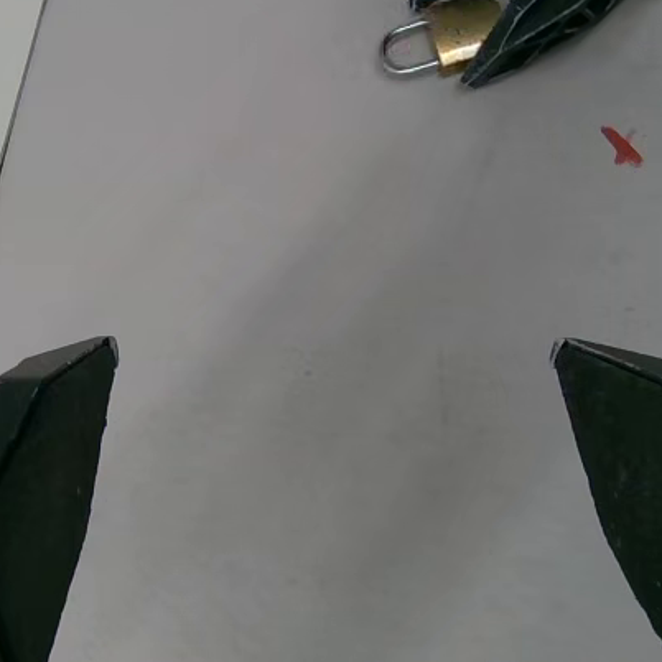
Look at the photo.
From the viewpoint of this photo, the brass padlock at (460, 22) is 20 cm away.
The length of the brass padlock at (460, 22) is about 4 cm.
